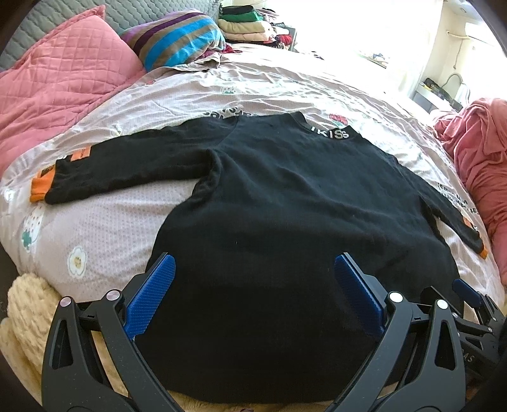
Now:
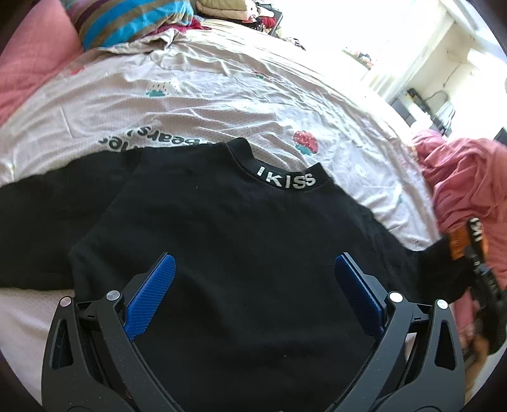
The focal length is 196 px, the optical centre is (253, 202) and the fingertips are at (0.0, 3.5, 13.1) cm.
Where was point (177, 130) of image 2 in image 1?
[253, 111]
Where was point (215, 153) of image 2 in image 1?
[284, 117]
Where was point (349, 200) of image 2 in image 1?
[375, 148]
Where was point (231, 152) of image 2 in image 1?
[293, 117]
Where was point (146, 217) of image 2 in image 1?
[252, 142]
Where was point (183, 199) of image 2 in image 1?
[271, 136]
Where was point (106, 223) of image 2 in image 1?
[228, 143]
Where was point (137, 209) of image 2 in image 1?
[245, 138]
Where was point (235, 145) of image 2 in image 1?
[295, 114]
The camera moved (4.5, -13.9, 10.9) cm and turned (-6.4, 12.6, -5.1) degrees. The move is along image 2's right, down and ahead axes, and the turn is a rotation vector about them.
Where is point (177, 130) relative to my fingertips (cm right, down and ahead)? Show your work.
In image 1: (253, 111)
Lens distortion: too large to triangulate
Depth ~ 24.0 cm
Right of the camera ~ -10.4 cm
Down from the camera ~ -9.8 cm
From the fingertips = (right, down, depth) - fingertips = (-10.4, -9.8, 24.0) - (0.0, 3.5, 13.1) = (-10.4, -13.3, 10.9) cm
Between the fingers? no
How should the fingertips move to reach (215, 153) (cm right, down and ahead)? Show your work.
In image 1: (284, 117)
Lens distortion: too large to triangulate
Depth ~ 22.5 cm
Right of the camera ~ -4.4 cm
Down from the camera ~ -5.8 cm
From the fingertips = (right, down, depth) - fingertips = (-4.4, -5.8, 22.5) - (0.0, 3.5, 13.1) = (-4.4, -9.3, 9.4) cm
Between the fingers? no
